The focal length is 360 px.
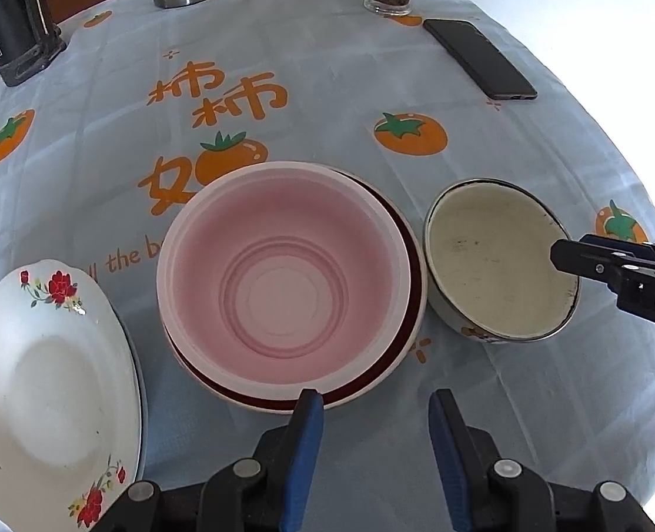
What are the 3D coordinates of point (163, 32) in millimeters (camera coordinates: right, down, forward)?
(-221, -307, 363)

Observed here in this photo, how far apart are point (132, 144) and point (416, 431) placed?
1.035ft

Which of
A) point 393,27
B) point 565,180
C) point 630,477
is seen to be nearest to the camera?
point 630,477

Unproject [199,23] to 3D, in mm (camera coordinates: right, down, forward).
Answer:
(-172, -312, 367)

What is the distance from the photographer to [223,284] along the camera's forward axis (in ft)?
0.644

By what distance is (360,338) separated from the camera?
0.552ft

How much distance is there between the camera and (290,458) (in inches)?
3.12

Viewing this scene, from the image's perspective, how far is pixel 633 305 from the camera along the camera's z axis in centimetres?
10.7

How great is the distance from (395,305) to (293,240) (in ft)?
0.260

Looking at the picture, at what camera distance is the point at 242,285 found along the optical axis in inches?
8.09

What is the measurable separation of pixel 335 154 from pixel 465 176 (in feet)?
0.343

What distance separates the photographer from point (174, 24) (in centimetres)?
36.9

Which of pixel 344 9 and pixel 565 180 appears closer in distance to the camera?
pixel 565 180

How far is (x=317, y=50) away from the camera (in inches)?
13.17

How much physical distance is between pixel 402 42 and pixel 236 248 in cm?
32.0

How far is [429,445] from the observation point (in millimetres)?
186

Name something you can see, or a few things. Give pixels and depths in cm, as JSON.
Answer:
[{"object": "pink plastic bowl", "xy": [281, 284], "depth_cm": 20.9}]

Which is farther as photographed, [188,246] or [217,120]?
[217,120]
